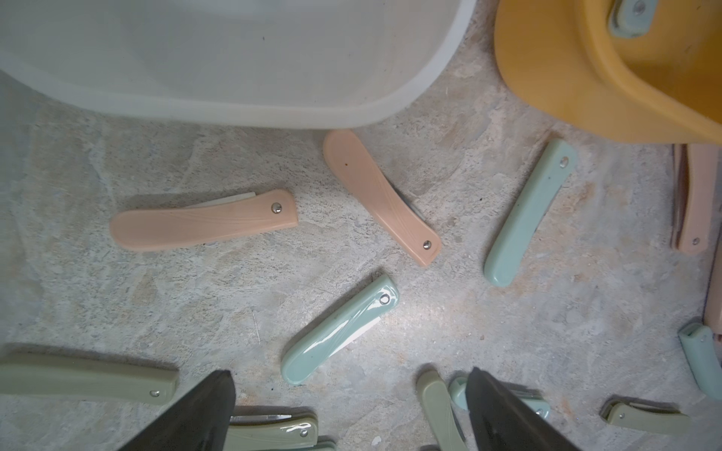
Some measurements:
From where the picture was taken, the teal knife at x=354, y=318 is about 16.9 cm away.
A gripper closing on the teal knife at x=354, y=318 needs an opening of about 2.2 cm.
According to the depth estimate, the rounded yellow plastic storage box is 9.8 cm from the camera.
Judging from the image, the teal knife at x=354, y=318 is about 9.3 cm long.
